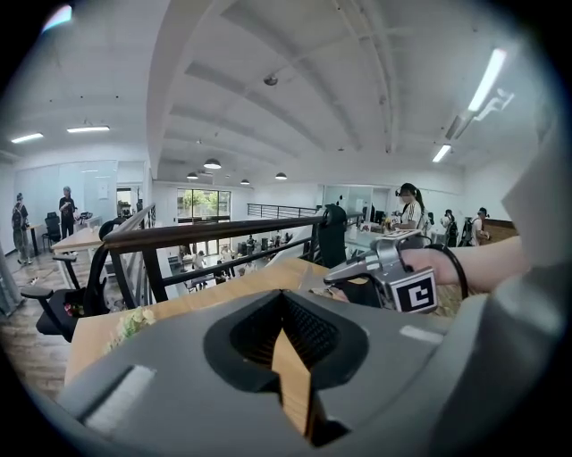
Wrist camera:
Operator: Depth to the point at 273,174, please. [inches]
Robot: 291.0 inches
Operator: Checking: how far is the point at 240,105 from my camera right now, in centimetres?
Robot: 285.5 centimetres
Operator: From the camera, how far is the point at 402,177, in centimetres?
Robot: 407.2 centimetres
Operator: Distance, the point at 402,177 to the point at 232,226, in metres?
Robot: 6.263 metres
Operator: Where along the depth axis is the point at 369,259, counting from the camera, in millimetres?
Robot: 207 millimetres
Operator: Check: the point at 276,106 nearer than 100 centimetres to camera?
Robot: no
